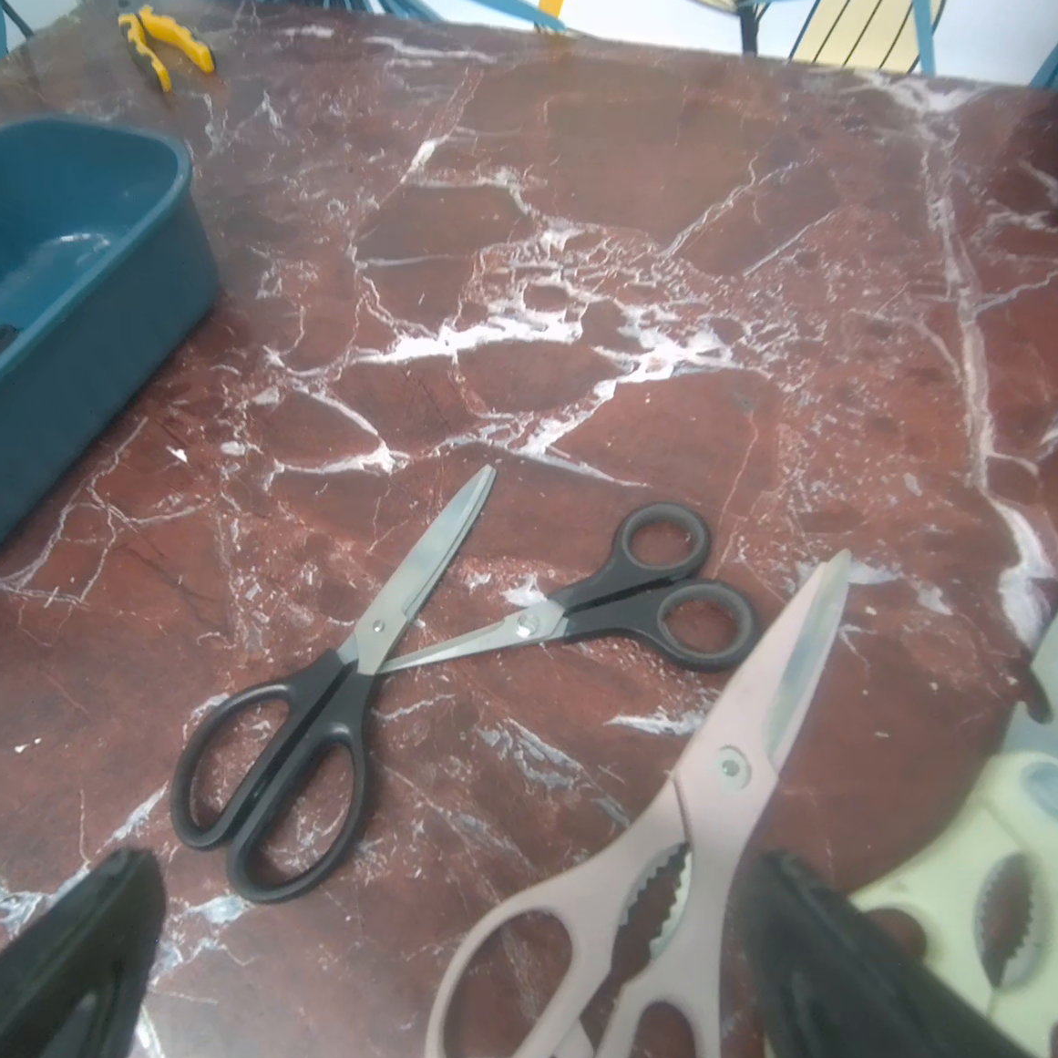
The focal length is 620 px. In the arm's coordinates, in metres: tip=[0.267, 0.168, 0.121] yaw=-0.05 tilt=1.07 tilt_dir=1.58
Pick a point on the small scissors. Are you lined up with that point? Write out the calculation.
Small scissors: at (621, 603)
Going straight down, the gripper lands at: (483, 929)
Gap right in the picture: about 0.053 m
Gap up in the picture: about 0.094 m
Picture right, in the arm's axes = (cos(yaw), sin(yaw)) = (cos(-0.05), sin(-0.05)) = (0.999, -0.050)
Picture up, in the arm's axes = (-sin(yaw), cos(yaw)) = (0.050, 0.999)
Move = gap right * picture right + gap up * picture up = 0.053 * (0.999, -0.050) + 0.094 * (0.050, 0.999) = (0.058, 0.091) m
New position = tip + move = (0.267, 0.168) + (0.058, 0.091) = (0.325, 0.259) m
Length of the move = sqrt(0.058^2 + 0.091^2) = 0.108 m
Lined up (within 0.02 m)? 0.108 >= 0.02, so no
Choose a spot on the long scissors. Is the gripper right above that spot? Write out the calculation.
Long scissors: at (330, 691)
Going straight down, the gripper lands at: (483, 929)
Gap right in the picture: about -0.052 m
Gap up in the picture: about 0.068 m
Picture right, in the arm's axes = (cos(yaw), sin(yaw)) = (cos(-0.05), sin(-0.05)) = (0.999, -0.050)
Picture up, in the arm's axes = (-sin(yaw), cos(yaw)) = (0.050, 0.999)
Move = gap right * picture right + gap up * picture up = -0.052 * (0.999, -0.050) + 0.068 * (0.050, 0.999) = (-0.049, 0.071) m
New position = tip + move = (0.267, 0.168) + (-0.049, 0.071) = (0.218, 0.239) m
Length of the move = sqrt((-0.049)^2 + 0.071^2) = 0.086 m
Lined up (within 0.02 m)? 0.086 >= 0.02, so no
